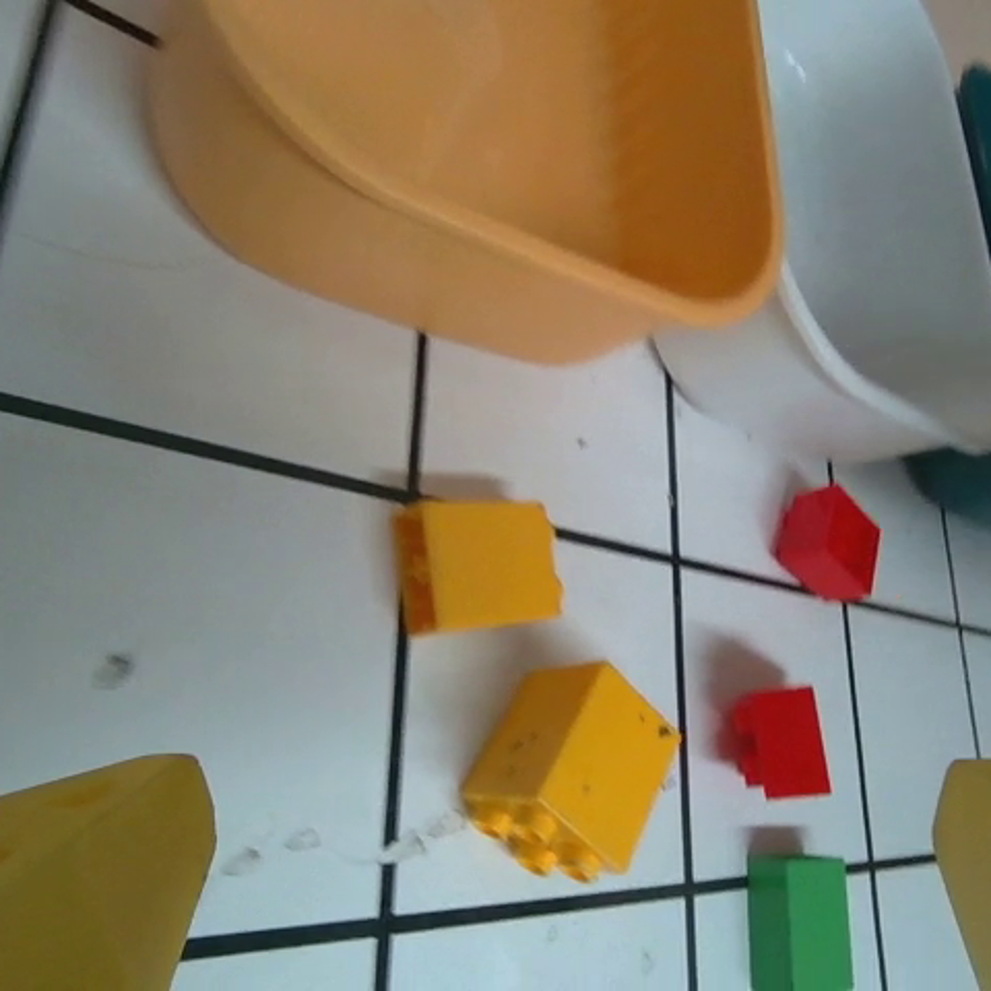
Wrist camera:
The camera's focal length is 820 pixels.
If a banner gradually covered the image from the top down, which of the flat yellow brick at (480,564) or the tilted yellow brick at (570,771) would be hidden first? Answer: the flat yellow brick
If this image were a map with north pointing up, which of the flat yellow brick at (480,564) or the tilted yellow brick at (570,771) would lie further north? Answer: the flat yellow brick
